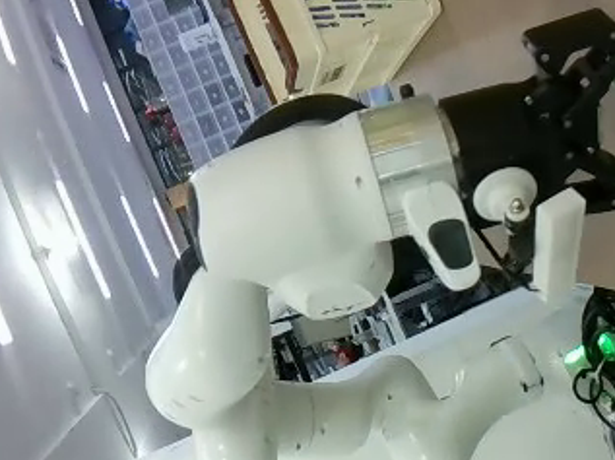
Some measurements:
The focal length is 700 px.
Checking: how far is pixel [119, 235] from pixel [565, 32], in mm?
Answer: 5810 millimeters or so.
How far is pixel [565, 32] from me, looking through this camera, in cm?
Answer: The camera is 40.4 centimeters from pixel [565, 32].
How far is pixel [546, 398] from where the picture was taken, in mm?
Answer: Roughly 2084 millimeters from the viewpoint.
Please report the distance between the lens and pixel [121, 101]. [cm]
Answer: The depth is 733.0 centimeters.
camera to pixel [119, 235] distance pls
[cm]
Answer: Roughly 593.2 centimeters from the viewpoint.
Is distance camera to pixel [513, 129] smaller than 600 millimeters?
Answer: yes
